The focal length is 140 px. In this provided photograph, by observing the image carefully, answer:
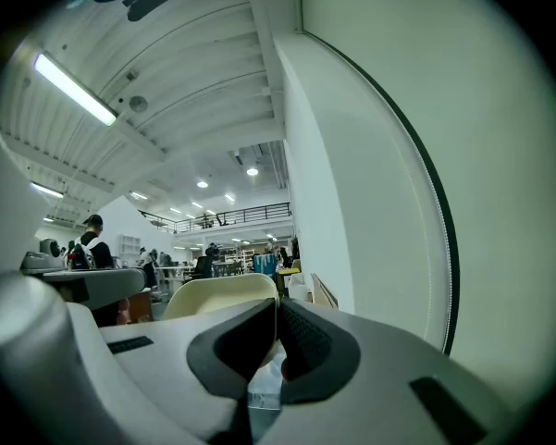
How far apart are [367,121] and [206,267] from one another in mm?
3028

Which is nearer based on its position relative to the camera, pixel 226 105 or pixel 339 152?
pixel 339 152

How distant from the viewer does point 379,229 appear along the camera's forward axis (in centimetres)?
20.1

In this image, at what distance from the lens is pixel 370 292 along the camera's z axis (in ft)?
0.604

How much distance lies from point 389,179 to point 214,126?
2.238 m

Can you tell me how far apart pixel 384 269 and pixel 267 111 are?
2.133 meters

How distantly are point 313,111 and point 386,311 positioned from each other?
0.433m

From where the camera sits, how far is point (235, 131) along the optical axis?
69.07 inches

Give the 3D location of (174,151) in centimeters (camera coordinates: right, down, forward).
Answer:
(-169.2, -117.4, 183.5)

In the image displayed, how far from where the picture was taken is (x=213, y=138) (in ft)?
5.846

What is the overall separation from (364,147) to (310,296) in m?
1.249

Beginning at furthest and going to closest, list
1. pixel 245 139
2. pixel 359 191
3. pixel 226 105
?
pixel 245 139, pixel 226 105, pixel 359 191

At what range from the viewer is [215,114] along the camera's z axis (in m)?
1.479

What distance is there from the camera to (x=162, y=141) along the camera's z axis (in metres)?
1.621

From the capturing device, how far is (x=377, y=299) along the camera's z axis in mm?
180

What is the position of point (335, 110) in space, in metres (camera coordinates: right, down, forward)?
(0.135, -0.268, 0.266)

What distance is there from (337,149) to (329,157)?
0.028m

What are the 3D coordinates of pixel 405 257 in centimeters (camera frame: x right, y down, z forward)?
(22.1, 6.0, 18.5)

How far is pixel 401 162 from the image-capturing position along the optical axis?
0.729 feet

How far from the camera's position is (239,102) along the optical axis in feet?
4.540

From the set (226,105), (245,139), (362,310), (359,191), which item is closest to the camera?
(362,310)

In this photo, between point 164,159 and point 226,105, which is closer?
point 226,105

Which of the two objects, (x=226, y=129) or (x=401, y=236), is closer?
(x=401, y=236)
